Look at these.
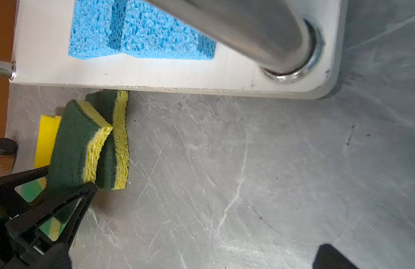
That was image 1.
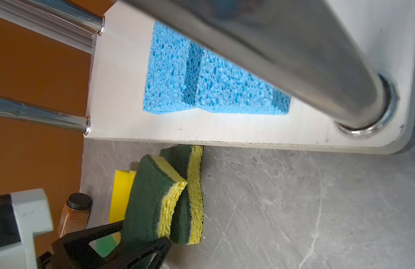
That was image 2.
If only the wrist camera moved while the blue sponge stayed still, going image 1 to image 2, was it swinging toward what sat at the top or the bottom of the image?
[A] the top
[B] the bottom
A

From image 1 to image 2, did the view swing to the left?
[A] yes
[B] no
A

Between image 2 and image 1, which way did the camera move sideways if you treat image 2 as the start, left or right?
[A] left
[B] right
B

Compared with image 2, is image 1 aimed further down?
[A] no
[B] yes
B

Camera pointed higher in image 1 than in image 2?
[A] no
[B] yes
A

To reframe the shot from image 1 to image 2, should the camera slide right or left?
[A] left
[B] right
A

